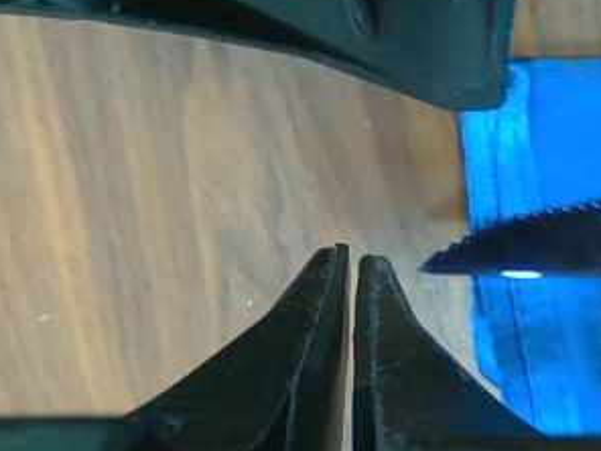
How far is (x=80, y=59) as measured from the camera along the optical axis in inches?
7.35

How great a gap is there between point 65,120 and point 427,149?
0.087 metres

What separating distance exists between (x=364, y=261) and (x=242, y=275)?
0.063 m

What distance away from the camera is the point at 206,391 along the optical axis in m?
0.087

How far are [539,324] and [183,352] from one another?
93 mm

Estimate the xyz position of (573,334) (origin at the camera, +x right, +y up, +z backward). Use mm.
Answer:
(55, -22, -157)

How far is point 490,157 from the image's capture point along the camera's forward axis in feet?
0.516

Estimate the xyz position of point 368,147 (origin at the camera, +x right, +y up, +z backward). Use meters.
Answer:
(0.015, 0.017, -0.174)

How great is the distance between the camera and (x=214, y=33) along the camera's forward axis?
4.82 inches

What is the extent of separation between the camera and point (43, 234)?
0.208 m

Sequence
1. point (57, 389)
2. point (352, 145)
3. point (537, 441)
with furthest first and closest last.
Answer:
1. point (57, 389)
2. point (352, 145)
3. point (537, 441)

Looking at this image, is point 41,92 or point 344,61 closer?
point 344,61

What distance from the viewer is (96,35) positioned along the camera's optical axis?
0.600 feet

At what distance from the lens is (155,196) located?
195mm

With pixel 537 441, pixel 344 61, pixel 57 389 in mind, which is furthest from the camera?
pixel 57 389

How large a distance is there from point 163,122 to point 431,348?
0.353 ft

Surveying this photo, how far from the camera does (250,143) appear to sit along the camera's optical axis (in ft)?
0.597

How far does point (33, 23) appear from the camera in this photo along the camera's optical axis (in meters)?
0.187

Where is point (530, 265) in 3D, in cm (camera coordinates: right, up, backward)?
(4.6, -0.8, -15.6)

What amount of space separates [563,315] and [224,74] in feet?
0.293

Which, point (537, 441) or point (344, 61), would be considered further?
point (344, 61)

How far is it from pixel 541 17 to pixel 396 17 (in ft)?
0.142
